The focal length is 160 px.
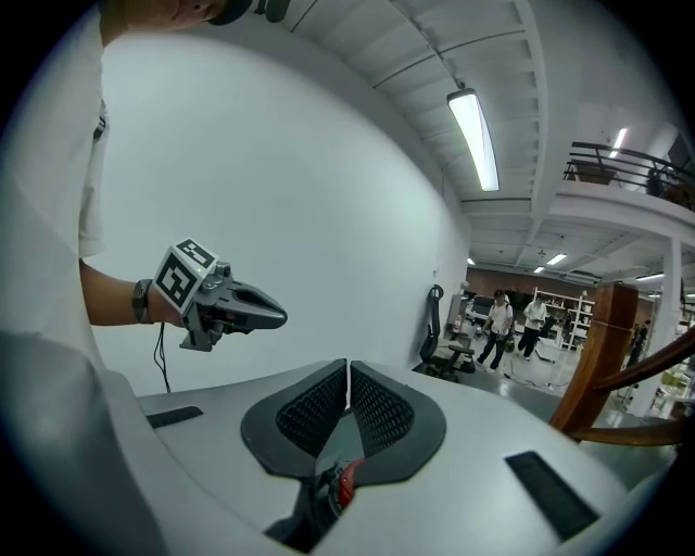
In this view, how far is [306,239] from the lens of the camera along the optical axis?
706mm

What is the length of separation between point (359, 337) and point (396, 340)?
513 mm

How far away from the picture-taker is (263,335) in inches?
25.08

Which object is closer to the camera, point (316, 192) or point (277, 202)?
point (277, 202)

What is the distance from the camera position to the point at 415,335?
1640mm

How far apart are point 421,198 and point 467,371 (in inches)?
65.66

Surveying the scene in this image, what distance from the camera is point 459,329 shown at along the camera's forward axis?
172.1 centimetres

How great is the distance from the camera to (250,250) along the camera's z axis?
0.559 metres

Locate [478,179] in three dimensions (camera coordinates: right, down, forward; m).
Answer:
(1.612, -1.249, 1.547)

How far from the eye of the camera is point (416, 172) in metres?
1.209

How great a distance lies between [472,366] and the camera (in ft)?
4.028

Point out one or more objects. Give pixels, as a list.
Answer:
- red vacuum (346, 480)

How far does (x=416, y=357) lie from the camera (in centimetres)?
181.3

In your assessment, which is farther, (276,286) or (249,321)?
(276,286)

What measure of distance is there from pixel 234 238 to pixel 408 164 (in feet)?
4.396

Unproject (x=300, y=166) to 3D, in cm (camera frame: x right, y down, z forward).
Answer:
(-21.6, -49.4, 61.9)

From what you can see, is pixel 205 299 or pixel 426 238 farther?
pixel 426 238

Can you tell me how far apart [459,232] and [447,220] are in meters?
0.658
